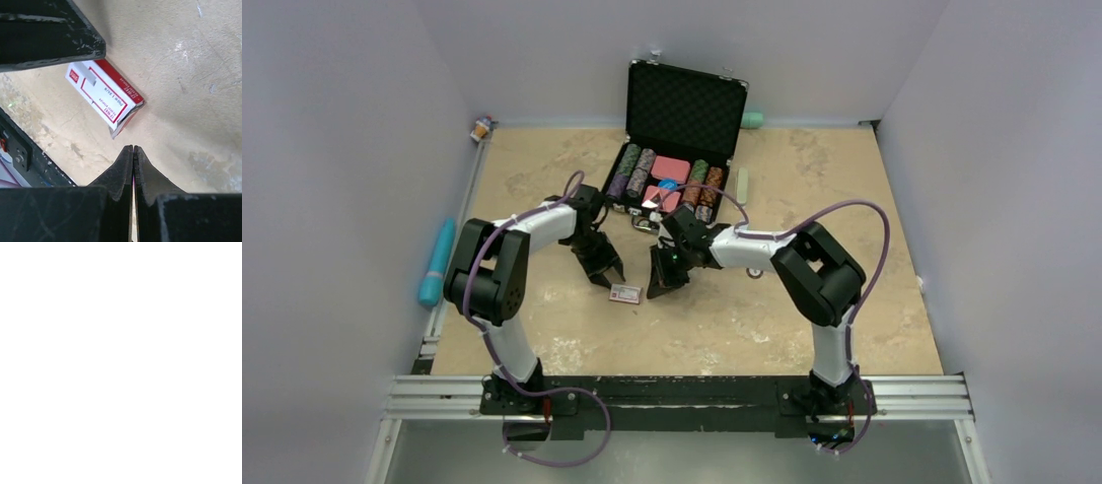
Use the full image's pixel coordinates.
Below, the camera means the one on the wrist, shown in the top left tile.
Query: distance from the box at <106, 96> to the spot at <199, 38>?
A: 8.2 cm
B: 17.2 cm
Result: A
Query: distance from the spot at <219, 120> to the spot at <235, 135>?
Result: 1.3 cm.
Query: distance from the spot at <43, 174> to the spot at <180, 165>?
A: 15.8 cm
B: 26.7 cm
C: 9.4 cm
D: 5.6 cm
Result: B
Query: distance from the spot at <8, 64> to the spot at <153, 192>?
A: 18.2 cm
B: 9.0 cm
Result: B
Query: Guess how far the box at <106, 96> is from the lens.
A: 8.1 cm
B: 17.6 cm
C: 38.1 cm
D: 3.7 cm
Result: B
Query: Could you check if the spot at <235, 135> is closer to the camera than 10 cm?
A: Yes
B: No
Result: B
